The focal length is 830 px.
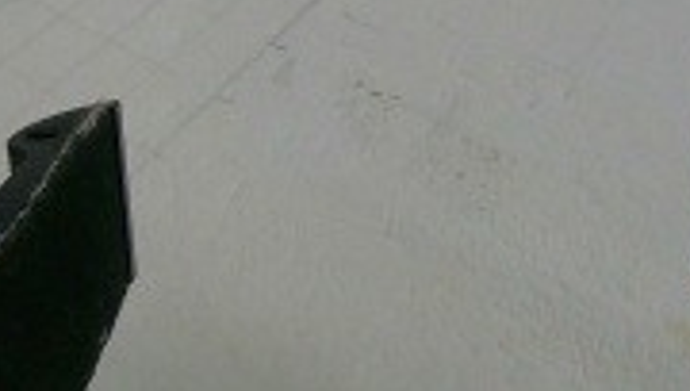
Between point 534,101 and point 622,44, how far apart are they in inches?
1.35

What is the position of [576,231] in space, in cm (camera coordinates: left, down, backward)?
(-5.2, 0.8, -19.1)

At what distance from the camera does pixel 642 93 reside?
0.216 m

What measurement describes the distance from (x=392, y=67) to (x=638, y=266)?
8.1cm

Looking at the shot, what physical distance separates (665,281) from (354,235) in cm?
6.8

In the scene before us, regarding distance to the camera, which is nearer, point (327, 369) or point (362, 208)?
point (327, 369)

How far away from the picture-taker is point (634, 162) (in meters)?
0.203

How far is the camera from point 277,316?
17.9 cm

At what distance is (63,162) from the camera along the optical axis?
8.3 cm

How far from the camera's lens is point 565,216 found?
194 millimetres

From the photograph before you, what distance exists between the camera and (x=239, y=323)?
0.586 feet

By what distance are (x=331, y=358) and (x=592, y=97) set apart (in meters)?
0.098

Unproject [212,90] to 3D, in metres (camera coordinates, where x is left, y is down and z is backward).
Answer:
(0.035, -0.028, -0.218)

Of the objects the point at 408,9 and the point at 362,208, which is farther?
the point at 408,9

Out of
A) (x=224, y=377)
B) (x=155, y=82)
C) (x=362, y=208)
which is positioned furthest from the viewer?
(x=155, y=82)

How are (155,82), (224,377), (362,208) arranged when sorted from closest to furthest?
(224,377)
(362,208)
(155,82)

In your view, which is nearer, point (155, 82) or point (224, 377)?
point (224, 377)

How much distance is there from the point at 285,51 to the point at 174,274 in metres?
0.074

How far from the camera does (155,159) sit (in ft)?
0.673

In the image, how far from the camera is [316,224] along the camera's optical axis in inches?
7.61

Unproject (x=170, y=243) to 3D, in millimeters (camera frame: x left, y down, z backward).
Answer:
(40, 11, -190)

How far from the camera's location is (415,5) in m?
0.237

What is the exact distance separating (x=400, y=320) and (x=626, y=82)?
0.093 metres
